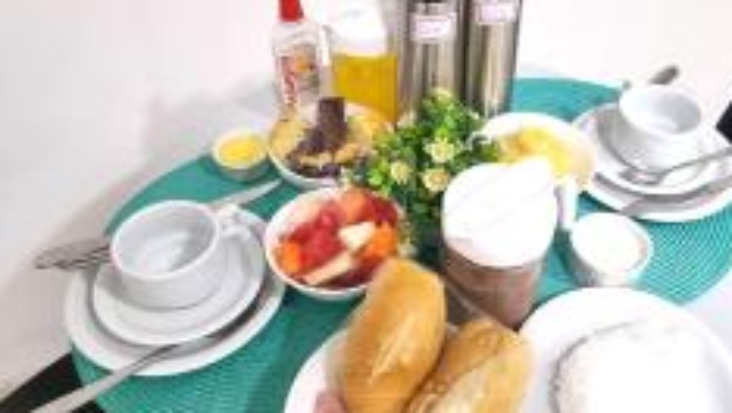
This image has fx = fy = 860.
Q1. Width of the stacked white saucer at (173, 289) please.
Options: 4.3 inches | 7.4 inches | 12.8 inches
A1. 7.4 inches

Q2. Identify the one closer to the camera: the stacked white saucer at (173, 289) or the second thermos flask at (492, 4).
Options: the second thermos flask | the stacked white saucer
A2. the stacked white saucer

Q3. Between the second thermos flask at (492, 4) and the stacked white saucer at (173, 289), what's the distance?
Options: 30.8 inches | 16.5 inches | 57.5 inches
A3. 16.5 inches

